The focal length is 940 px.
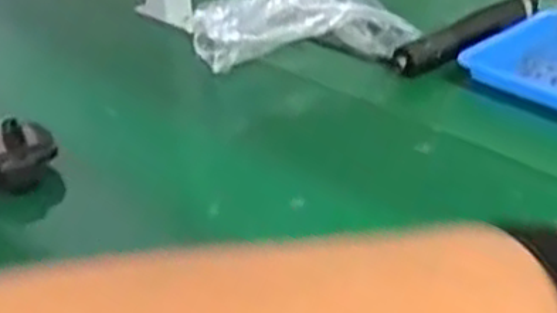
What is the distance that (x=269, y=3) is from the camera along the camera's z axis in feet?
3.484

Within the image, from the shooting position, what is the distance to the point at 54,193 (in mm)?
905

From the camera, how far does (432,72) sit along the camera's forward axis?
98.0 cm

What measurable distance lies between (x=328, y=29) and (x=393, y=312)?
81.2 cm

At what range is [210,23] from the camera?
103.3 cm

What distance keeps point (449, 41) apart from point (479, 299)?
2.477 ft

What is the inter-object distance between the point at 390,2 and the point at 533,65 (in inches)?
15.00

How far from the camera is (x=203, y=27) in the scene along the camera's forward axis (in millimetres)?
1032

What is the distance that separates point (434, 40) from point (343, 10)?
12.0 cm

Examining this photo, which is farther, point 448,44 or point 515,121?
point 448,44

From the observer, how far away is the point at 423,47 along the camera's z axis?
987 millimetres

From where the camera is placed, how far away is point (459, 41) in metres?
0.996

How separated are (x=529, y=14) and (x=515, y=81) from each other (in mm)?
128

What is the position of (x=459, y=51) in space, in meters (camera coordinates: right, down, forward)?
(0.191, -0.110, 0.981)

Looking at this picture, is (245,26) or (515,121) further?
(245,26)

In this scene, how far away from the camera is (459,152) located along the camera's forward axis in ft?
2.787

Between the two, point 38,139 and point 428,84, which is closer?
point 38,139

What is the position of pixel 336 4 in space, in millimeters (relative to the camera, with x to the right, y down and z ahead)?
(66, -172, 1062)

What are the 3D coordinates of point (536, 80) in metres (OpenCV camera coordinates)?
(0.265, -0.078, 0.955)

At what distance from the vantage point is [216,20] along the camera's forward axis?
1.039 meters

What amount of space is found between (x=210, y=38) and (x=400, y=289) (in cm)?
78.9
